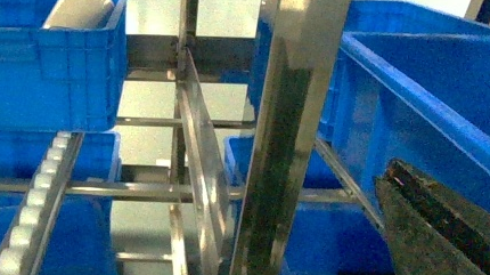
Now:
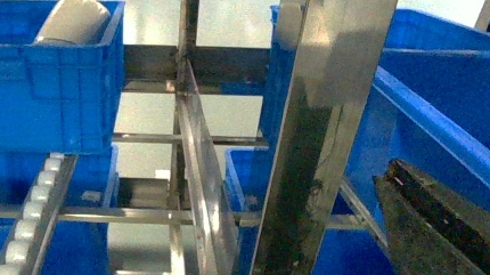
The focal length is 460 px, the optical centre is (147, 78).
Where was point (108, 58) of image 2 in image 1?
[113, 43]
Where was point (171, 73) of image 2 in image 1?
[172, 62]
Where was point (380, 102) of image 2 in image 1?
[368, 82]
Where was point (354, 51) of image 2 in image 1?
[326, 9]
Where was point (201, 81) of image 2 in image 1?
[200, 69]
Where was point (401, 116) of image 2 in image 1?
[384, 91]
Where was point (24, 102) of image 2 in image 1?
[34, 83]
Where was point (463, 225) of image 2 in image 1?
on the gripper
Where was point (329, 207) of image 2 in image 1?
[309, 150]
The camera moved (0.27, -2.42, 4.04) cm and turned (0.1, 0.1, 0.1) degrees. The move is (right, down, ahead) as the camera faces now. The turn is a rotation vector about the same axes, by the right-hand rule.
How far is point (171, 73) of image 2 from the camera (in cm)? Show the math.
In image 1: (172, 62)
Lens distortion: small
Corrected for the turn = (172, 62) rotated by (-0.1, -0.1, -0.1) degrees = (171, 63)
Parallax in y = 63 - 73 = -10 px
Pixels from centre = 63 - 78 = -15 px
Depth = (focal length * move down - pixels from centre * move ahead) / parallax = (460 * (-2.42) - (-15) * 4.04) / (-10) = (-1113.2 - (-60.6)) / (-10) = -1052.6 / (-10) = 105.3 cm
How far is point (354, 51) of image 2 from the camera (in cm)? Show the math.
In image 1: (326, 9)
Lens distortion: small
Corrected for the turn = (326, 9) rotated by (-0.1, -0.1, -0.1) degrees = (325, 10)
Parallax in y = 10 - 51 = -41 px
Pixels from centre = 10 - 78 = -68 px
Depth = (focal length * move down - pixels from centre * move ahead) / parallax = (460 * (-2.42) - (-68) * 4.04) / (-41) = (-1113.2 - (-274.72)) / (-41) = -838.48 / (-41) = 20.5 cm
